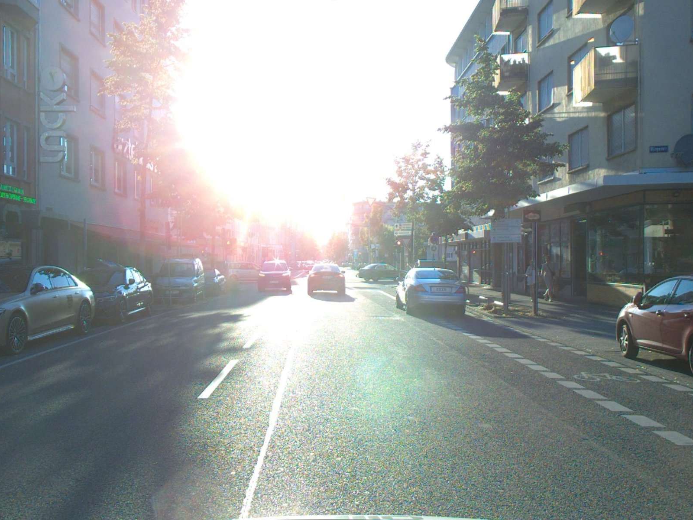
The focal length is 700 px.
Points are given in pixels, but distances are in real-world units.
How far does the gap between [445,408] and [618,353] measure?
659cm

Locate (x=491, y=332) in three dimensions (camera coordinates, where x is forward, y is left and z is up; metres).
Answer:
(15.97, -3.30, -1.57)

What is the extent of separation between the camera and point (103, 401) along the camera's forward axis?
7.68m

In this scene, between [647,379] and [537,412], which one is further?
[647,379]

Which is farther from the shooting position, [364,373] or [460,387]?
[364,373]

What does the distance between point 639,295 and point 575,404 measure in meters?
4.85

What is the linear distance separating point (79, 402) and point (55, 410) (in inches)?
12.9

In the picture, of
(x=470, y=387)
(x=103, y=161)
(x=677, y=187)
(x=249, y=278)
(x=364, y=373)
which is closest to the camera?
(x=470, y=387)

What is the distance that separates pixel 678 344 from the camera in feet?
35.3

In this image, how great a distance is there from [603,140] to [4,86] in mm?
20216

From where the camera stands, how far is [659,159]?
22.1m

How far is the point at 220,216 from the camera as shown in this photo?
40264 mm

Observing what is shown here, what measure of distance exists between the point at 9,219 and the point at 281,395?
14.4 meters

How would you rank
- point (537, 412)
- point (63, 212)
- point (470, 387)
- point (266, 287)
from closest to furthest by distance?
point (537, 412), point (470, 387), point (63, 212), point (266, 287)

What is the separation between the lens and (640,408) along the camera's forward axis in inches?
305

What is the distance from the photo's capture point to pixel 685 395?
8.63 meters

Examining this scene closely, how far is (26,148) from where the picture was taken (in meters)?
22.9

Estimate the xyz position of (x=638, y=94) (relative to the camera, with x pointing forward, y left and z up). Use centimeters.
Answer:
(2262, -936, 506)

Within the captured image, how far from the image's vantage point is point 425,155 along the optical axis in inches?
1785

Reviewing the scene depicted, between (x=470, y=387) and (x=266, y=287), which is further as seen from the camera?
(x=266, y=287)

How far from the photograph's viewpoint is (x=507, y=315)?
2152 cm

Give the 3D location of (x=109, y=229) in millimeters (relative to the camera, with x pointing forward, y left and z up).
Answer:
(28711, 9818, 1192)

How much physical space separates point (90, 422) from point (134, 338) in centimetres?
745
